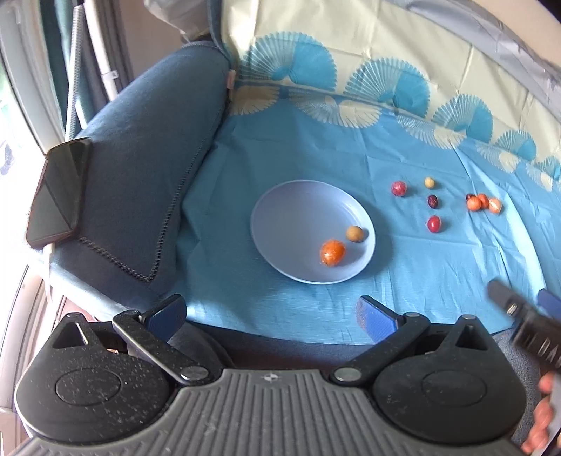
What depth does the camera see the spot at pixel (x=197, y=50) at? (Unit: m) It's roughly 0.532m from the lens.
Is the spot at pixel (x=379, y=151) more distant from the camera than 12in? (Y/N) Y
